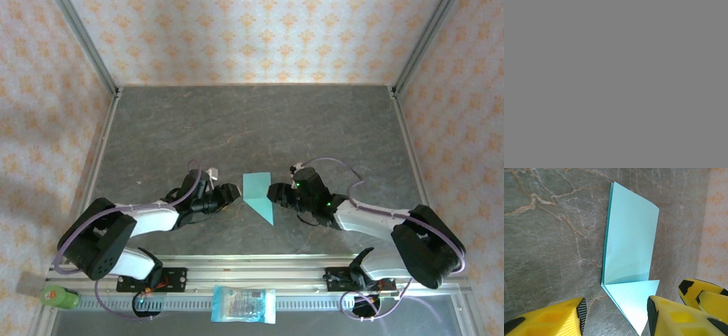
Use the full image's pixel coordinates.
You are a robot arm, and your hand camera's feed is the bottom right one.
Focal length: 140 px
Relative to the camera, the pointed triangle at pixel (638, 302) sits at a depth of 7.4 inches.
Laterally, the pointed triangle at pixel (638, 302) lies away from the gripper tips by 1.2 inches right.
